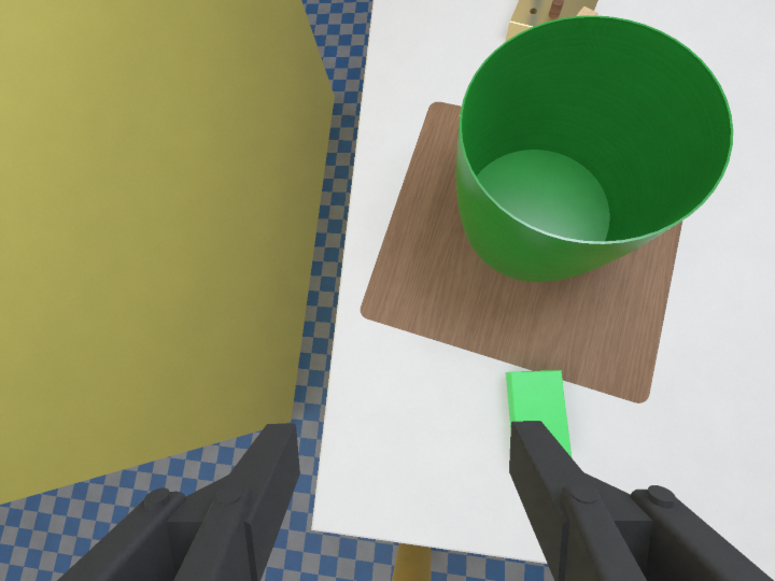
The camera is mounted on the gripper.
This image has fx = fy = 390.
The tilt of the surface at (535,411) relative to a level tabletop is 0 degrees.
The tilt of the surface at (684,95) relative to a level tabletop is 89 degrees.
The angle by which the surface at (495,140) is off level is 81 degrees.
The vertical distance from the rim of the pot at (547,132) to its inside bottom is 0.146 metres.
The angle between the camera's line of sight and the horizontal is 75 degrees.
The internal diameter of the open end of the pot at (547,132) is 0.170 metres.
